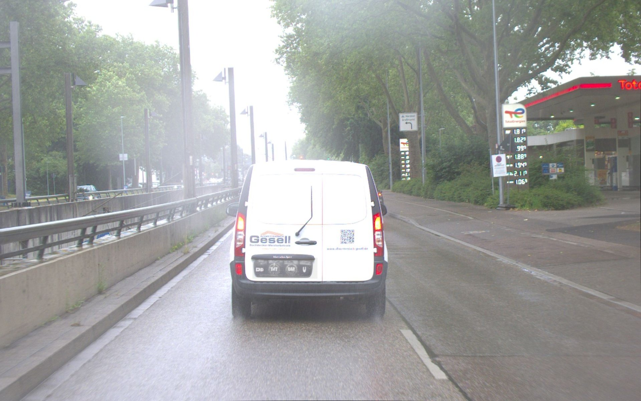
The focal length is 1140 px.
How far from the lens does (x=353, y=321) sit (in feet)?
42.0

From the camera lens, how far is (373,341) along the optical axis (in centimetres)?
1176

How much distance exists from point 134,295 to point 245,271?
10.5 ft

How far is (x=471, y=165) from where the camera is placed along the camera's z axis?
63.6 meters

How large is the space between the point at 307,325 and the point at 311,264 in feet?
2.21

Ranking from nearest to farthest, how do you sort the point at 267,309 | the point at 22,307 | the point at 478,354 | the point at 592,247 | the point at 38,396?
the point at 38,396 → the point at 22,307 → the point at 478,354 → the point at 267,309 → the point at 592,247

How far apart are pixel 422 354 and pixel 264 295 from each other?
2092mm

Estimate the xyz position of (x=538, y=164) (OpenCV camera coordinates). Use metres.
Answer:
(9.25, -1.33, 48.16)

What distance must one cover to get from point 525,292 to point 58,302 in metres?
7.68

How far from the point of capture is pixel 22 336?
9818 millimetres

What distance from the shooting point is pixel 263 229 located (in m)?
12.0

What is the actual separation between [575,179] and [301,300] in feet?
130

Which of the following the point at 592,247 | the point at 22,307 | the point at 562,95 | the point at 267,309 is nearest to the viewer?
the point at 22,307

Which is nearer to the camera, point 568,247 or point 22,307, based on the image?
point 22,307

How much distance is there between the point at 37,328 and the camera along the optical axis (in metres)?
10.5

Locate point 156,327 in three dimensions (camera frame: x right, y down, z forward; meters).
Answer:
(-1.75, 1.41, 12.35)

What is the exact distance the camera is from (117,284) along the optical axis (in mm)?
14792

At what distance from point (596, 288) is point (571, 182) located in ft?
102

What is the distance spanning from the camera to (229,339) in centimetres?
1161

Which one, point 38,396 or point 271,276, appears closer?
point 38,396

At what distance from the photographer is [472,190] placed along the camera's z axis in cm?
5433

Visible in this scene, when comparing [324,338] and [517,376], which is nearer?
[517,376]

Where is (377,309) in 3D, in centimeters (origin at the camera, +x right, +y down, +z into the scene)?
(64, 122, 1240)
